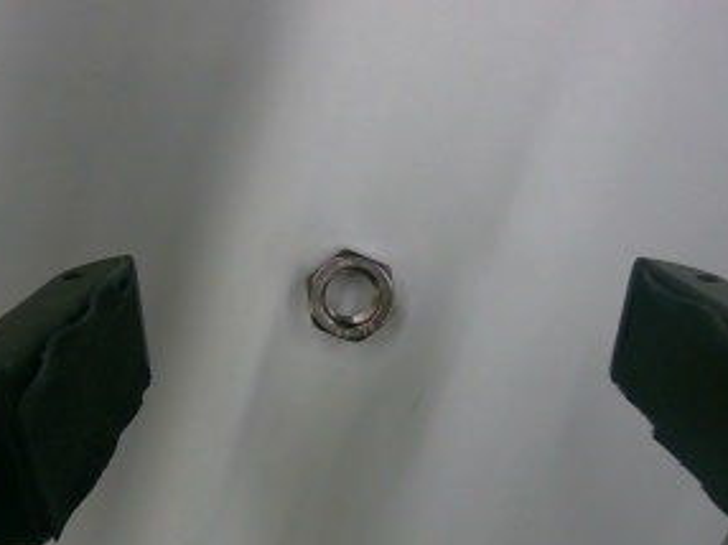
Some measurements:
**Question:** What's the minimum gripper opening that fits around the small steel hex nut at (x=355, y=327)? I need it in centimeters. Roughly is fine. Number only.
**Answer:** 2

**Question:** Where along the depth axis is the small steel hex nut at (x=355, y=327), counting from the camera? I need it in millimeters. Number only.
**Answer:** 138

